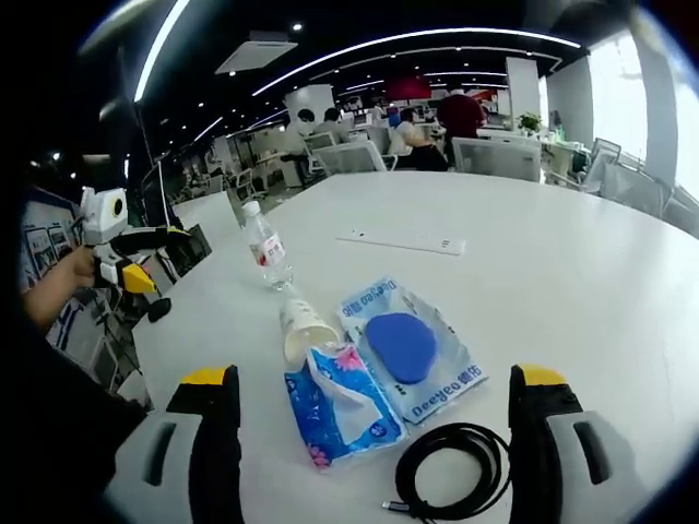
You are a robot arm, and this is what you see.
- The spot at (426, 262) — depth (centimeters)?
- 44.8 cm
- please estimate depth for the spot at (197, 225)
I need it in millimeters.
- 1575 mm
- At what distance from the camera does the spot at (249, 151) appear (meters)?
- 4.401 m
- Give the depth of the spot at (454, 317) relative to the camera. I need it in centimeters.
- 32.9 cm
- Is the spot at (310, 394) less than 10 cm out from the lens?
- No
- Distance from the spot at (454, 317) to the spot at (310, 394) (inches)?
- 9.1 in
